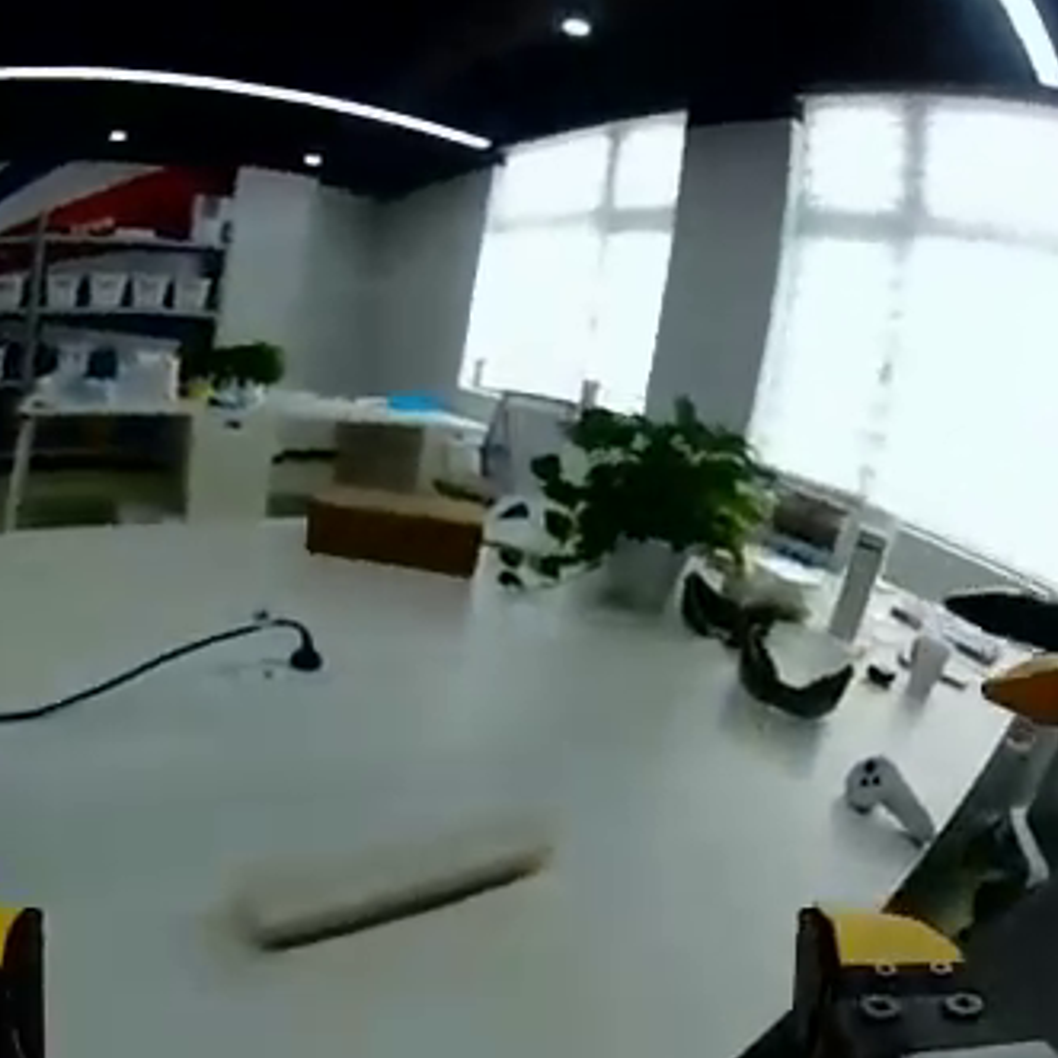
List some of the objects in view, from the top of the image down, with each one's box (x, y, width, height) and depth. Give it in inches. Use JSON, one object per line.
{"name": "white storage bin", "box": [89, 272, 39, 38], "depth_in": 183.1}
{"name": "green potted plant", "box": [502, 400, 272, 211], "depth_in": 43.4}
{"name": "brown cardboard box", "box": [307, 486, 179, 93], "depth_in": 44.8}
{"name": "white bottle", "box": [828, 508, 67, 134], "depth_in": 44.6}
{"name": "white vr controller", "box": [844, 754, 93, 90], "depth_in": 24.4}

